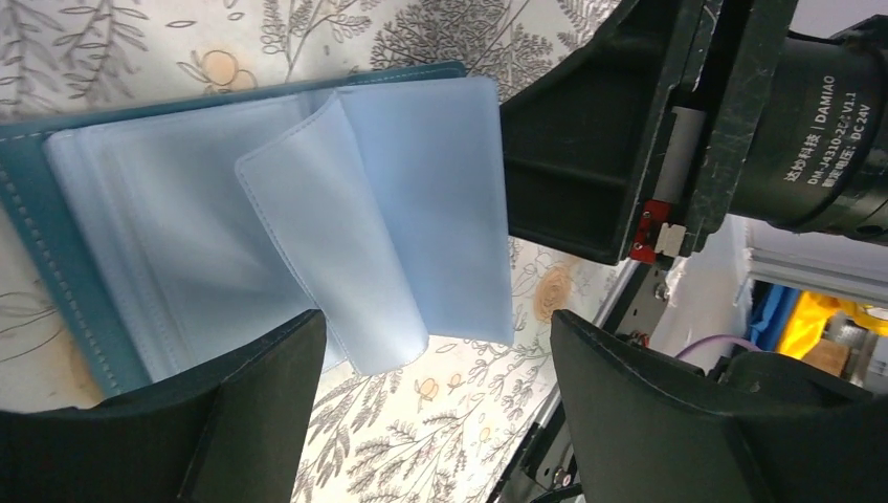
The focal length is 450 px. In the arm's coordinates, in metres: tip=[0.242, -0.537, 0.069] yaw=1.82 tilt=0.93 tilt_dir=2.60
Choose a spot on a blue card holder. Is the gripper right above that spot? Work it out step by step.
Blue card holder: pixel (31, 198)
Going straight down, the gripper lands at: (398, 295)
Offset right in the picture ≈ -0.093 m
Offset up in the picture ≈ 0.041 m
Picture right, in the arm's axes = (cos(yaw), sin(yaw)) = (cos(1.82), sin(1.82)) = (-0.247, 0.969)
Picture up, in the arm's axes = (-sin(yaw), cos(yaw)) = (-0.969, -0.247)
Move = offset right · picture right + offset up · picture up = -0.093 · (-0.247, 0.969) + 0.041 · (-0.969, -0.247) = (-0.017, -0.100) m
Target = tip + move = (0.242, -0.537) + (-0.017, -0.100) = (0.225, -0.637) m
Length of the move = √((-0.017)² + (-0.100)²) = 0.101 m
Lined up (within 0.02 m)? 0.101 ≥ 0.02, so no
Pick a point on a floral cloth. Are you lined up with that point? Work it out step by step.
Floral cloth: pixel (417, 429)
Going straight down, the gripper lands at: (398, 295)
Offset right in the picture ≈ 0.032 m
Offset up in the picture ≈ -0.091 m
Picture right, in the arm's axes = (cos(yaw), sin(yaw)) = (cos(1.82), sin(1.82)) = (-0.247, 0.969)
Picture up, in the arm's axes = (-sin(yaw), cos(yaw)) = (-0.969, -0.247)
Move = offset right · picture right + offset up · picture up = 0.032 · (-0.247, 0.969) + (-0.091) · (-0.969, -0.247) = (0.080, 0.053) m
Target = tip + move = (0.242, -0.537) + (0.080, 0.053) = (0.322, -0.484) m
Length of the move = √(0.080² + 0.053²) = 0.096 m
Lined up (within 0.02 m)? 0.096 ≥ 0.02, so no
